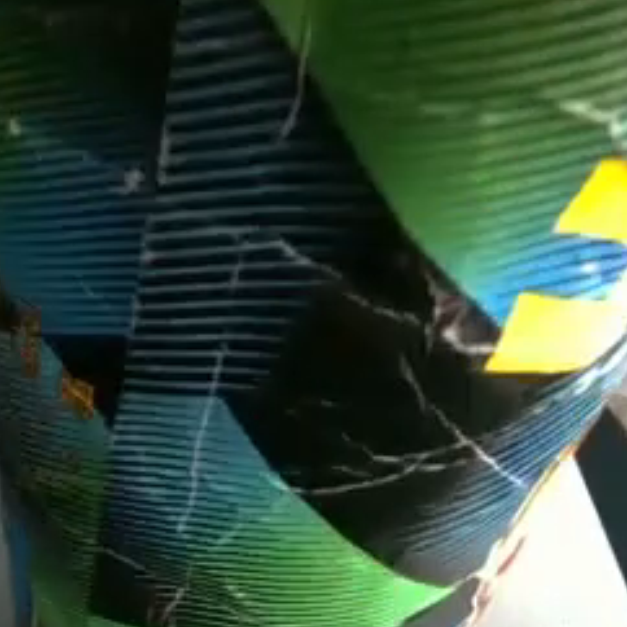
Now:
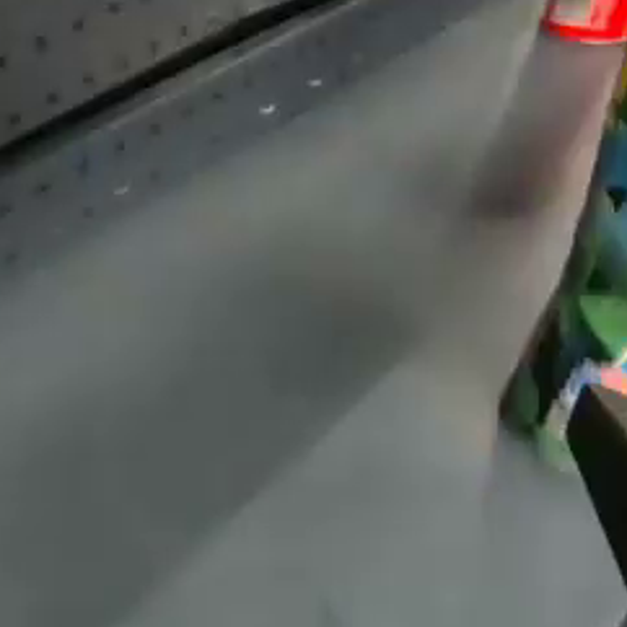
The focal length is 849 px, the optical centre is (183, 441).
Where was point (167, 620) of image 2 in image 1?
out of view
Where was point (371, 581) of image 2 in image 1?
out of view
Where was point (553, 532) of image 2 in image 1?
out of view
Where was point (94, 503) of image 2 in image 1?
out of view
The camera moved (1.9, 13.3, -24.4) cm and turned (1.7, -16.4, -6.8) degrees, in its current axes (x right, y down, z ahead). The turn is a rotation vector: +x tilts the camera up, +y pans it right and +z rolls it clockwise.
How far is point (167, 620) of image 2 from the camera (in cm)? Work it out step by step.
Match in image 1: out of view, so can't triangulate
Depth by eye ≈ 27.2 cm
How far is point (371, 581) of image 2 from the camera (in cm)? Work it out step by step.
Match in image 1: out of view, so can't triangulate
Depth by eye ≈ 28.1 cm
